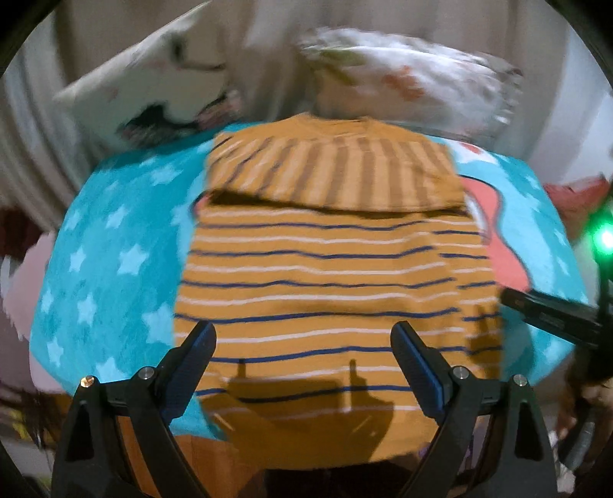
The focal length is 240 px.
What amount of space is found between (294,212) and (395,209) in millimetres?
125

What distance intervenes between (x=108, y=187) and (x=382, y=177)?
504 mm

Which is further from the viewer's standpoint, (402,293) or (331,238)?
(331,238)

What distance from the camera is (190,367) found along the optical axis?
8.2 cm

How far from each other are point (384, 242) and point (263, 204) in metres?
0.16

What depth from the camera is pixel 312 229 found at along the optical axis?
272 mm

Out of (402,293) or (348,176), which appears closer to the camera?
(402,293)

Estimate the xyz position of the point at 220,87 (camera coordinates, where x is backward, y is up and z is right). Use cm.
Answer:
(-31.7, 29.6, -14.5)

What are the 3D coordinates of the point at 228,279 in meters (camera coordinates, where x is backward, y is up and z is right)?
(-0.241, -0.025, -0.079)

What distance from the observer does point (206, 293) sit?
233 mm

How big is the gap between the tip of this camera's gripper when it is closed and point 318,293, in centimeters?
9.3

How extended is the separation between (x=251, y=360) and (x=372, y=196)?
23.3cm

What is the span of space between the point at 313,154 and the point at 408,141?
0.19 m

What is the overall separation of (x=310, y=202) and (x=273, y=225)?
0.05 metres

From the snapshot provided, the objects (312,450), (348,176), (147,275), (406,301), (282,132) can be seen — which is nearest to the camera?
(312,450)

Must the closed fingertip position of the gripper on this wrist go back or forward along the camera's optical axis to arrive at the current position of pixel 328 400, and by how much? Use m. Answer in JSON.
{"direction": "forward", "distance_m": 0.047}

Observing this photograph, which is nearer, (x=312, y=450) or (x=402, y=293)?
(x=312, y=450)

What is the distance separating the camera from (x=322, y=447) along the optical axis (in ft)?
0.50

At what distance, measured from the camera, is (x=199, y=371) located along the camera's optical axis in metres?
0.09

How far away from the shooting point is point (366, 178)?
29.8 centimetres

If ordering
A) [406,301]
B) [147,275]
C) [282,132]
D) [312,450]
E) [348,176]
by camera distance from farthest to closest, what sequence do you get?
[282,132], [348,176], [147,275], [406,301], [312,450]

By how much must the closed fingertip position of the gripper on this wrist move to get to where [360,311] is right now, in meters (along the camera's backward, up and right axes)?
(-0.084, -0.017, 0.054)

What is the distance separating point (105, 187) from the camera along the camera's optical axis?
1.114 ft

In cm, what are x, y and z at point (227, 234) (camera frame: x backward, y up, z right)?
(-27.1, 2.6, -9.1)

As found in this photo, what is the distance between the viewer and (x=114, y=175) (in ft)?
1.17

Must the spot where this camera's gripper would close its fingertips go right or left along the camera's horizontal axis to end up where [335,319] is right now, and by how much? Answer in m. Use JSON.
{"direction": "right", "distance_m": 0.030}

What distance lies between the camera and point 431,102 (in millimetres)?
328
